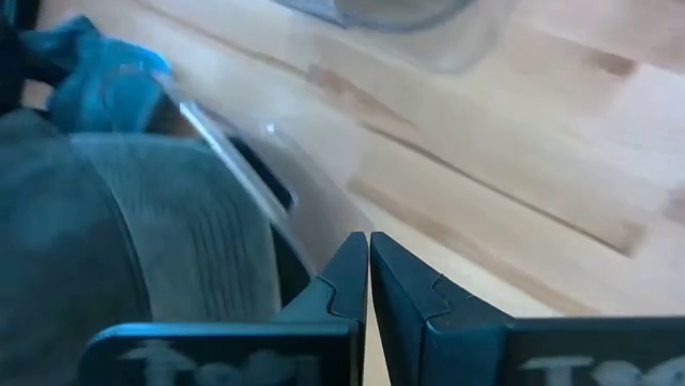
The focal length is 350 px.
Q: the depth at pixel (457, 196), in centimeters? Reply in plain English.
A: About 21.2 centimetres.
Q: If I'm looking through this camera, how far away is pixel (657, 87), in centimeters? Reply in plain English.
A: 16.9 centimetres from the camera.
Q: How far off is pixel (358, 260) from whoever took this picture, in centimeters? Reply in plain English.
A: Around 8.3 centimetres.
Q: In this image, which is closer: pixel (183, 129) or pixel (679, 166)? Reply in plain English.
A: Pixel (679, 166) is nearer the lens.
Q: What distance is pixel (571, 64) from the camera at, in centimeters? Reply in plain English.
A: Around 18.4 centimetres.
Q: Distance of pixel (164, 23) from camera < 10 centimetres? (Y/N)
A: N
